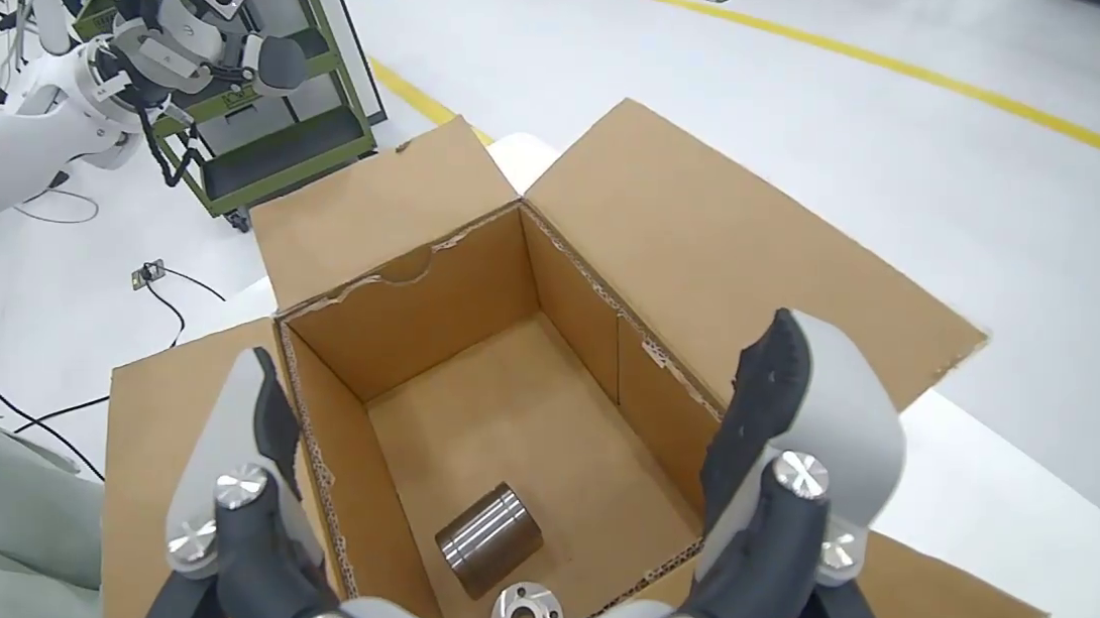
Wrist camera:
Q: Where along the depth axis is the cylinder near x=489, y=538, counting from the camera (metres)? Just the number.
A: 0.360
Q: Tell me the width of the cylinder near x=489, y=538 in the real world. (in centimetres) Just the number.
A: 7.1
